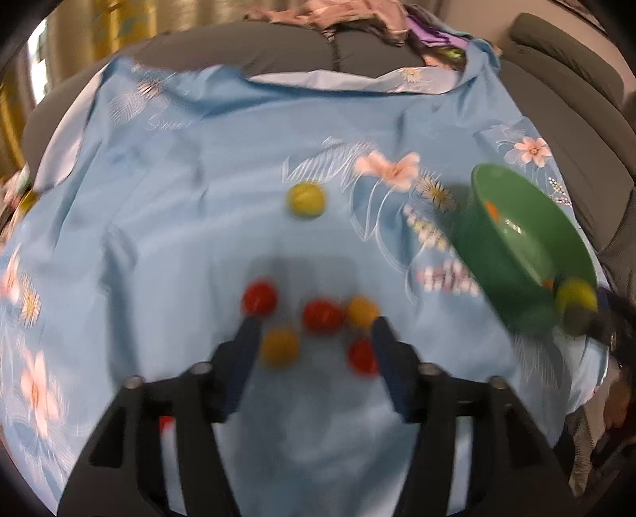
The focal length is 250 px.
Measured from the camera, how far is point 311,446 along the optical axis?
0.407ft

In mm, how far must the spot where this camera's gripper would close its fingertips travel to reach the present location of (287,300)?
61

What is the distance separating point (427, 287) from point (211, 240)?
19.6 cm

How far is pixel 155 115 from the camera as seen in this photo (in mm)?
314

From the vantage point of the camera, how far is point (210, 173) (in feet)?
0.769

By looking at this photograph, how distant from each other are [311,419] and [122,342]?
5.92 inches

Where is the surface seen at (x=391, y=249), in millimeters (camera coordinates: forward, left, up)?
(220, -68, 10)

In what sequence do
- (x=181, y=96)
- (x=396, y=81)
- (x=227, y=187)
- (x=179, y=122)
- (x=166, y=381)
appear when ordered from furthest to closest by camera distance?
(x=396, y=81), (x=179, y=122), (x=181, y=96), (x=227, y=187), (x=166, y=381)

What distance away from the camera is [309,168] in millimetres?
244

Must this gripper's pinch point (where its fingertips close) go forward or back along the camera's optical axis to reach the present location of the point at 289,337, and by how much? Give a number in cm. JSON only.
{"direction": "forward", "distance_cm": 2.1}

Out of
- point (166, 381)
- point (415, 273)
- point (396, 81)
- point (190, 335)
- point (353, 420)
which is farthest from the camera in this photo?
point (396, 81)

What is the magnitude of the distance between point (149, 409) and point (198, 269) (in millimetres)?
149

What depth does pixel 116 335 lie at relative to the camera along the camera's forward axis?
0.130 metres

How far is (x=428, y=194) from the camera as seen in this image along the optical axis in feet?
0.921

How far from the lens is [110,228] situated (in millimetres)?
169

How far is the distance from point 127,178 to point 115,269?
0.167m

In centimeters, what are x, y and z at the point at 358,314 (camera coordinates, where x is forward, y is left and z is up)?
(16.4, -2.7, -3.7)

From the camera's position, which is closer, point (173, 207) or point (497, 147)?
point (173, 207)

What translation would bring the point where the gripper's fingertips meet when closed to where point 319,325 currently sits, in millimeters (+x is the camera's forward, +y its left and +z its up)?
(31, -1, -10)

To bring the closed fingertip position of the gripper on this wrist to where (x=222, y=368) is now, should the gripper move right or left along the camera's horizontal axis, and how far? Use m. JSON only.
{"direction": "left", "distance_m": 0.035}

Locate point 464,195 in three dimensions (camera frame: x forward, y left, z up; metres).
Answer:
(0.293, -0.206, 0.091)

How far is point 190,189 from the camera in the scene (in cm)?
20.4

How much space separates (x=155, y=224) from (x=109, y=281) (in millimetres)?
72

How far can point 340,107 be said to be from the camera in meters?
0.408

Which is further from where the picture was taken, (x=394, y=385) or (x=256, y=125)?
(x=256, y=125)

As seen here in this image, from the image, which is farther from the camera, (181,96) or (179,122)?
(179,122)

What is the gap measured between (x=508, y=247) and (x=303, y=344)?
6.58 inches
